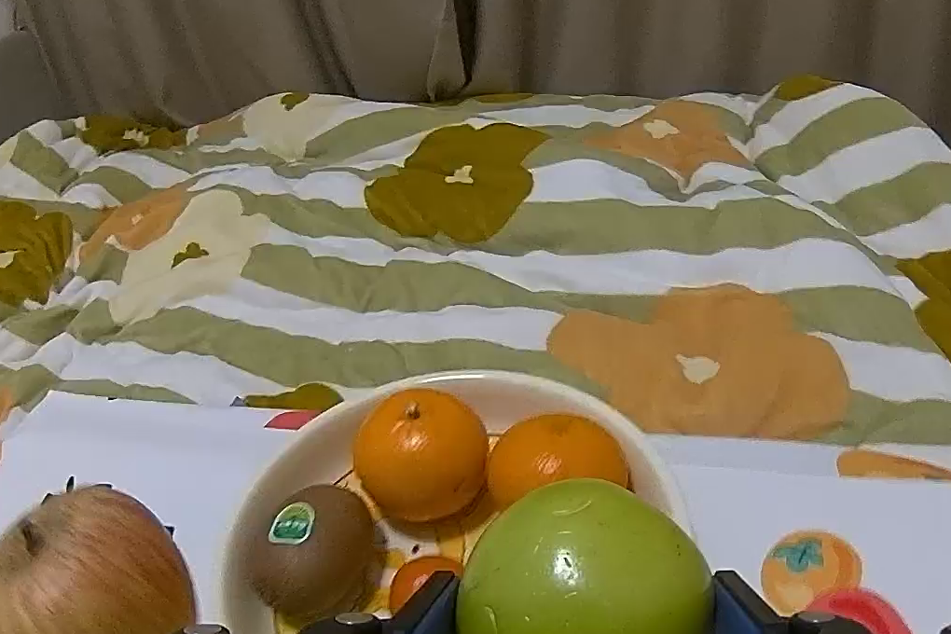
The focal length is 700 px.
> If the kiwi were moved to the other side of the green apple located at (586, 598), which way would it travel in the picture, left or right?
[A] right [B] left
[A]
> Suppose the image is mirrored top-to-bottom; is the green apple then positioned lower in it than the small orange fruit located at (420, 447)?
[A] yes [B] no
[B]
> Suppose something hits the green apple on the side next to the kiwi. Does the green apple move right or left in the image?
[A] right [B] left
[A]
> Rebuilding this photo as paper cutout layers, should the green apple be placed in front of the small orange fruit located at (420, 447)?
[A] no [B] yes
[B]
